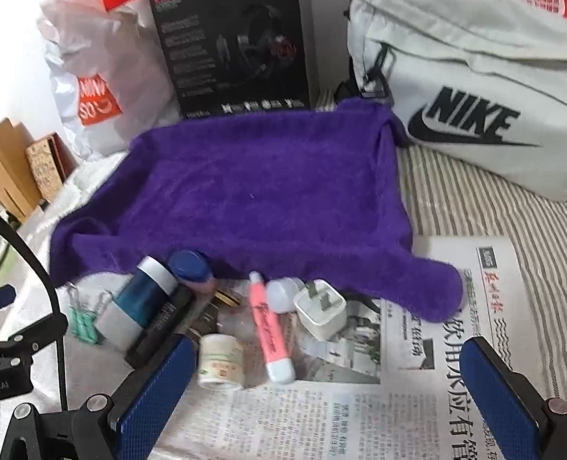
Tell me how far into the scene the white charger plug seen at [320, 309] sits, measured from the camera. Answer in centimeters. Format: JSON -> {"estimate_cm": 18.6}
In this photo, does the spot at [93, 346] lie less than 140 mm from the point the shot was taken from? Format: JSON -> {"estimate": false}
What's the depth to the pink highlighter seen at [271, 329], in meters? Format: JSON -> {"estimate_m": 0.199}
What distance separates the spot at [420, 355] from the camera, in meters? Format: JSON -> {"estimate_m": 0.175}
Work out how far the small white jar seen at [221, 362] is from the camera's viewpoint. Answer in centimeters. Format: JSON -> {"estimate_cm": 17.4}
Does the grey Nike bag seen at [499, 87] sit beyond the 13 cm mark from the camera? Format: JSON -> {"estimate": true}
